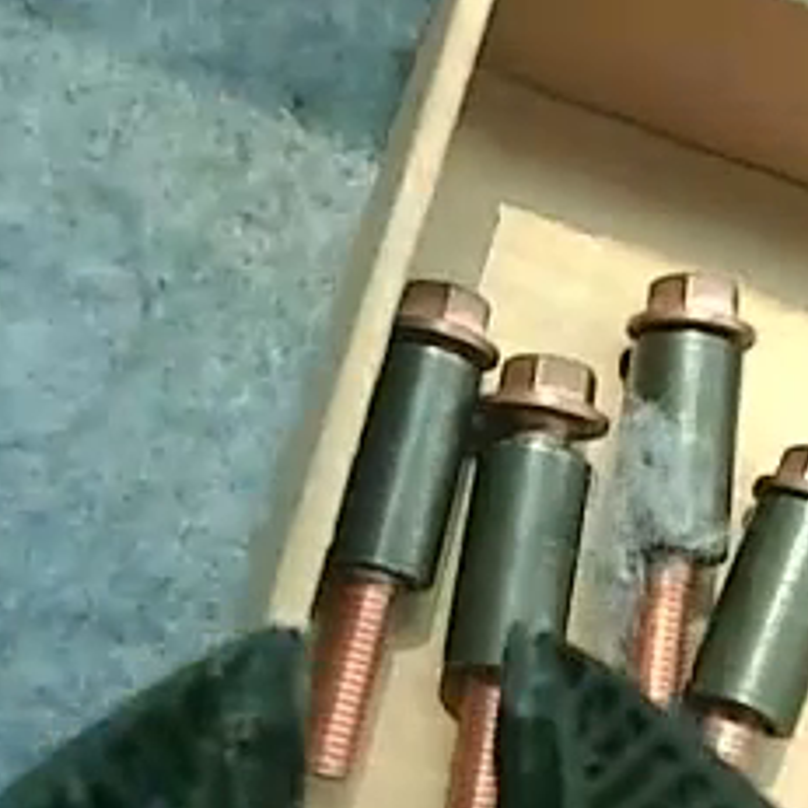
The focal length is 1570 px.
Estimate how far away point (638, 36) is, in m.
0.249
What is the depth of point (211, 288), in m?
0.251
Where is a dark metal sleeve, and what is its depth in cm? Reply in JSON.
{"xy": [393, 522], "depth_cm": 22.9}
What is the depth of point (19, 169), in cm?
24.8
